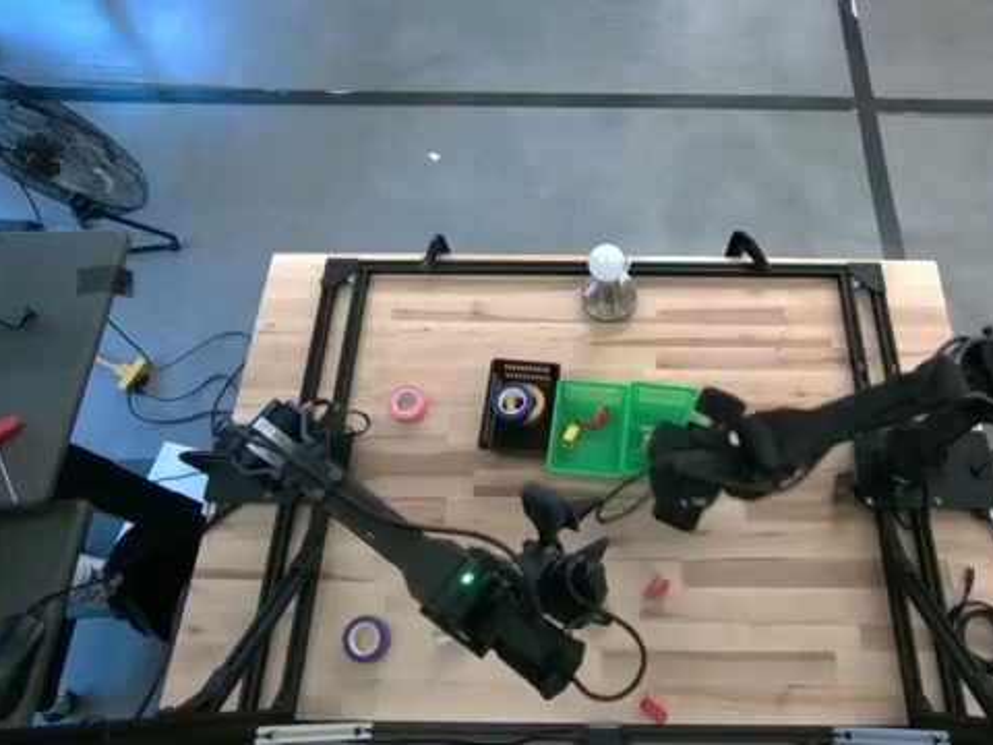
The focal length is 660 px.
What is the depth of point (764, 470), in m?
0.69
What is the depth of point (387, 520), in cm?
61.8
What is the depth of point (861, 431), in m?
0.67
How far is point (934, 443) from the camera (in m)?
0.83
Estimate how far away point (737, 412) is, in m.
0.87
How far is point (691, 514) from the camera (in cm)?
85.3
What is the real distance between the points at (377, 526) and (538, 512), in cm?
16.8
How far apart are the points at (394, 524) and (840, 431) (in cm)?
45.3
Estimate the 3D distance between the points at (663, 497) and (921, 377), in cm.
29.8
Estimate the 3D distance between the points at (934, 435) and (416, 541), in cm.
63.6
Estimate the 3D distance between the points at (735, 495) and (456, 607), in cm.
31.3
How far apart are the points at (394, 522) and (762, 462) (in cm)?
37.5
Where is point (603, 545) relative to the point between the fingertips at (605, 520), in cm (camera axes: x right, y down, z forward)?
-0.2, 3.0, 0.1
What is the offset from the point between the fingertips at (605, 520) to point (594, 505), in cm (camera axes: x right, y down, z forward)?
-1.3, -2.4, -3.1
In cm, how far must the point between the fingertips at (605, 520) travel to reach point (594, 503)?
4.3
